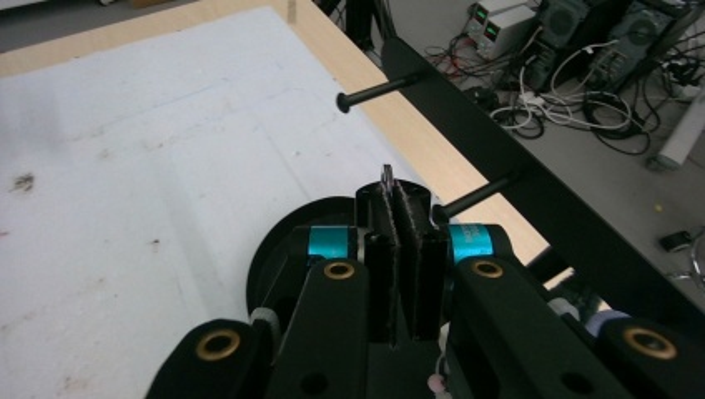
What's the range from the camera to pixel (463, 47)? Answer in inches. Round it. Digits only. 62
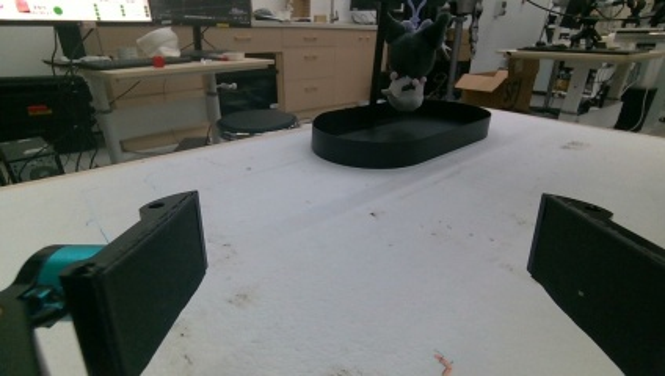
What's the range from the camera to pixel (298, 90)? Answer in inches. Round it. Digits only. 112
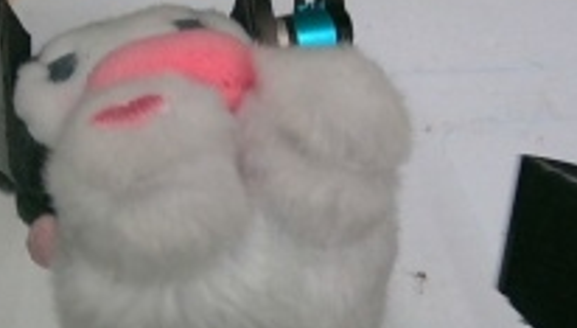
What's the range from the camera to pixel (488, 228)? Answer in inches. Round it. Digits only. 13
